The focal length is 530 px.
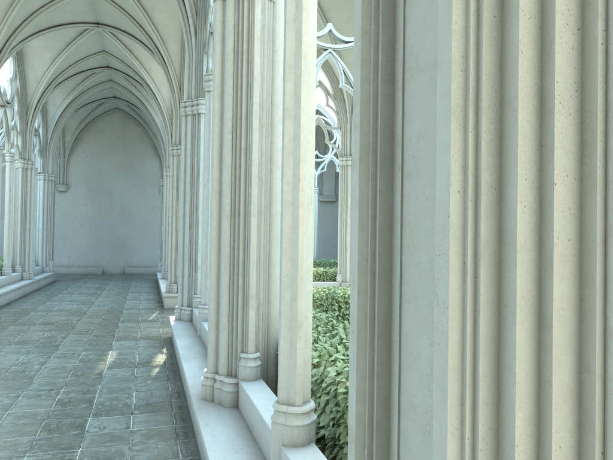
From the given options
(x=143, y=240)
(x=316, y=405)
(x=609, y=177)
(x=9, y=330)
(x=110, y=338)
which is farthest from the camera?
(x=143, y=240)

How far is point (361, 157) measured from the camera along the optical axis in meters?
1.29

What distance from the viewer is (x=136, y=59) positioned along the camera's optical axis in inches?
644

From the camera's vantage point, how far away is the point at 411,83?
1213 mm

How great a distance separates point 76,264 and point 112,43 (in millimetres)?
11899

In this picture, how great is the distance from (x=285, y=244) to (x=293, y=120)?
2.35 feet

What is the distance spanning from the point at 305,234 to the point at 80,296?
13943 mm

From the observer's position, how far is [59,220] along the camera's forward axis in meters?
24.3

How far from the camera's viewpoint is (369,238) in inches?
50.5

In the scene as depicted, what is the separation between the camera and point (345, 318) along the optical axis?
872cm

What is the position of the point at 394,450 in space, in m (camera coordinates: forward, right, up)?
(1.24, 0.21, -0.52)

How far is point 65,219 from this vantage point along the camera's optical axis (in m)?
24.4

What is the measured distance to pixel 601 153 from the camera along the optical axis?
2.69 ft

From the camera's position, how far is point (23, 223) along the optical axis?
16450mm

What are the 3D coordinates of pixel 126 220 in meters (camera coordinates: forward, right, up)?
(25.12, -8.54, 0.47)

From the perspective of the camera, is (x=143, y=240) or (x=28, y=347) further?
(x=143, y=240)

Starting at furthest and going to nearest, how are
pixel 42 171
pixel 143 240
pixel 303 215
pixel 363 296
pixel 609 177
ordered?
1. pixel 143 240
2. pixel 42 171
3. pixel 303 215
4. pixel 363 296
5. pixel 609 177

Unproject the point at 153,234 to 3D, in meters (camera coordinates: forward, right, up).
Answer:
(25.46, -7.34, -0.22)

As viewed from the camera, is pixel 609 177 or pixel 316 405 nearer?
pixel 609 177

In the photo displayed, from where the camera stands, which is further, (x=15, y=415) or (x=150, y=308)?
(x=150, y=308)

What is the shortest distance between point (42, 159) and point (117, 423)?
1729 cm

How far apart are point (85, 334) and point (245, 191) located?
253 inches

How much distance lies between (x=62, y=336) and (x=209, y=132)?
462 cm
